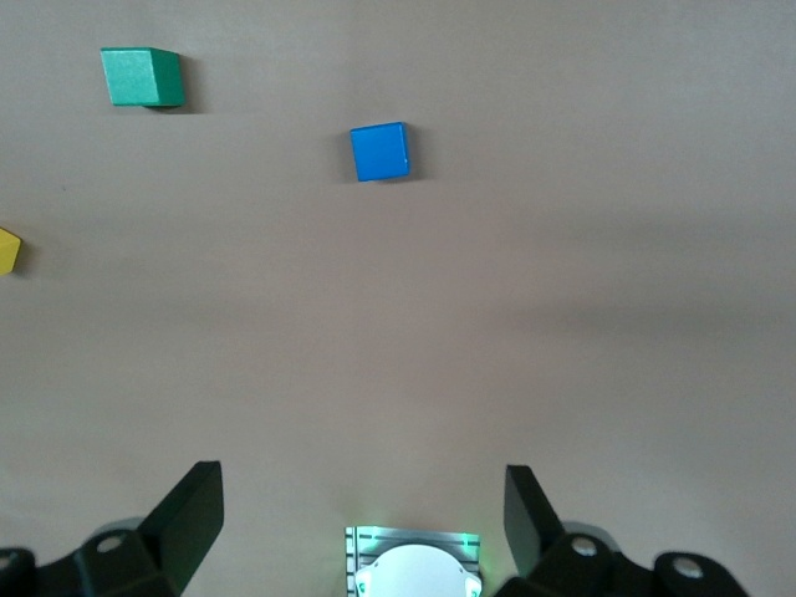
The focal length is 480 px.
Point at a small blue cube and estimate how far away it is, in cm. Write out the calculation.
Location: (379, 143)
Edge pixels: (377, 124), (384, 179)
Size in pixels = √((384 - 377)² + (179 - 124)²) = 55 px
Real size ≈ 5.0 cm
Distance from the camera = focal length · real size / size in pixels = 480 · 5.0 / 55 = 43.6 cm
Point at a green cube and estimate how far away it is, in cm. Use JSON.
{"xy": [142, 75], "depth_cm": 44.3}
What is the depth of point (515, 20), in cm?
45.0
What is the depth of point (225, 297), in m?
0.577
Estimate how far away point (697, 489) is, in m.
0.633
